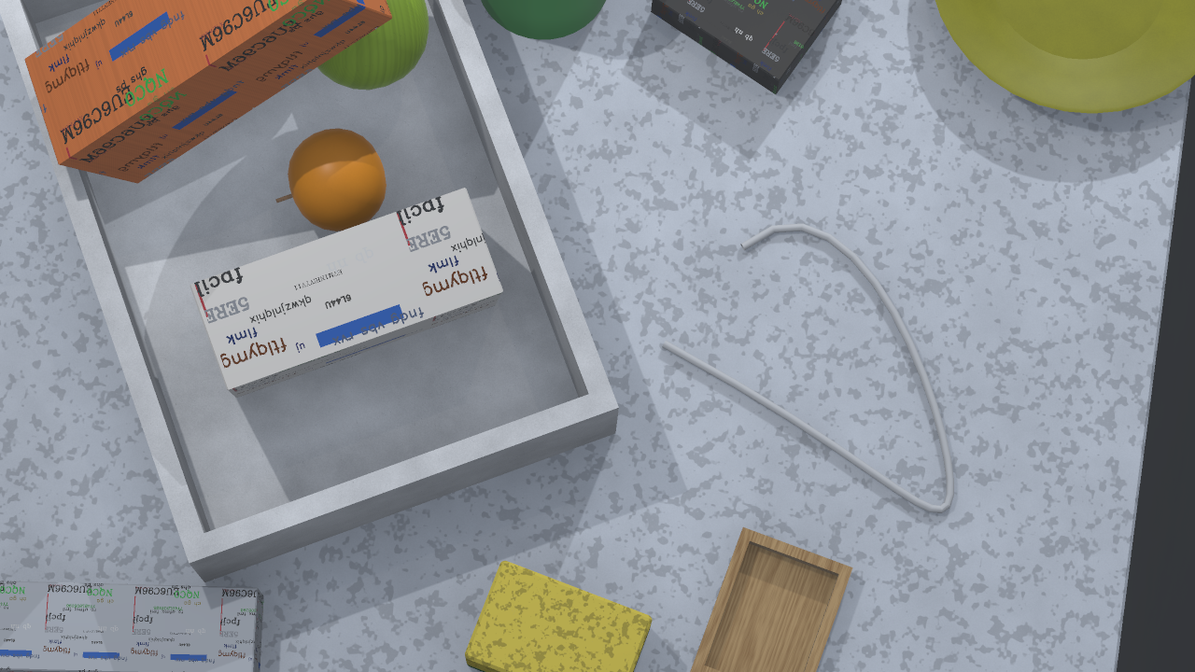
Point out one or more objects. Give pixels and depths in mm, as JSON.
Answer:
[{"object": "box", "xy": [347, 293], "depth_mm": 1576}]

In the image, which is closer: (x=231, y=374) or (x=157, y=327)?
(x=231, y=374)

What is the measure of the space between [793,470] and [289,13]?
412mm

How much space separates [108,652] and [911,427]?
0.493 m

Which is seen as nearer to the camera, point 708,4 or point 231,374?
point 231,374

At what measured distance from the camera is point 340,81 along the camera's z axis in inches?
64.35

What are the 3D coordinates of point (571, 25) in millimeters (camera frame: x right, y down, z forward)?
(-16, -192, 1711)

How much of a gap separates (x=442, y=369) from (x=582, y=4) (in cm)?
23.7

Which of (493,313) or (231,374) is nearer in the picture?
(231,374)

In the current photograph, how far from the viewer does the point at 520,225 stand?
1.645 meters

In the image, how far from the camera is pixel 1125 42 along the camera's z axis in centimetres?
172.7

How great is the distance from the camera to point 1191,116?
2126mm

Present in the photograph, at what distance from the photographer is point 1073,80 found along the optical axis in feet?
5.619

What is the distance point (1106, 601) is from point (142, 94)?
2.092 feet

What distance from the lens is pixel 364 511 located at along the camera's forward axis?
1.614m

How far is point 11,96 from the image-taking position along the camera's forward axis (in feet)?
5.609

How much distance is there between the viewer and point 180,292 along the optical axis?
5.511 ft

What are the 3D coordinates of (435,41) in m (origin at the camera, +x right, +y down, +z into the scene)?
(-0.100, -0.183, 1.720)
